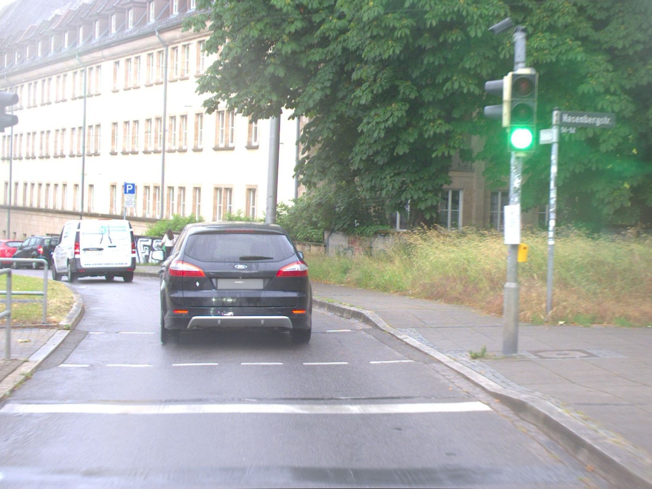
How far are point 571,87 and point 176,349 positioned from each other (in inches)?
716

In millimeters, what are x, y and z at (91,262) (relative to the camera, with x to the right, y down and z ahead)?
(-6695, 506, 39975)

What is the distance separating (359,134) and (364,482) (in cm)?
2894

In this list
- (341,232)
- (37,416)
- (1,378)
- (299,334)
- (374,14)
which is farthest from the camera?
(341,232)

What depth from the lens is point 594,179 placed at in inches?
1352

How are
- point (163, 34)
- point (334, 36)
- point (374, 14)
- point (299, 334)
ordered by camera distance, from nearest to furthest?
point (299, 334)
point (374, 14)
point (334, 36)
point (163, 34)

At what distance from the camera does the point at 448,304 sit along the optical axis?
77.2 ft

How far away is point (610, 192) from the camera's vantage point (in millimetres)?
30332

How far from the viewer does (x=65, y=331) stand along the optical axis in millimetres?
18046

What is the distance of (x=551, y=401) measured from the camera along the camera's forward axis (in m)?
10.8

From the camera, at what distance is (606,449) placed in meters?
8.50

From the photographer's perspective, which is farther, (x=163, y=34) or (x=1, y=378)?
(x=163, y=34)

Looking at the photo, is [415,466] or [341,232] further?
[341,232]

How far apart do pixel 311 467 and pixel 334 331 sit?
10.4 m

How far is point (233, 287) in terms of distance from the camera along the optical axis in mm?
15573

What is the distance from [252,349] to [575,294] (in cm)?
538

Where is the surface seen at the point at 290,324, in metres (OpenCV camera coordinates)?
(-0.40, 0.89, 15.62)

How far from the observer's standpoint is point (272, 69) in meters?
38.7

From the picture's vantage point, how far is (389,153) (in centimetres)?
3373

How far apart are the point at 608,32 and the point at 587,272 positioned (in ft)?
39.8

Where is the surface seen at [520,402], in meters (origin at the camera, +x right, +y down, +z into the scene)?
(1.56, 1.26, 11.17)

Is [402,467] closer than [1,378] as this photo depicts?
Yes

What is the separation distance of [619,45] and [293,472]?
76.5 ft
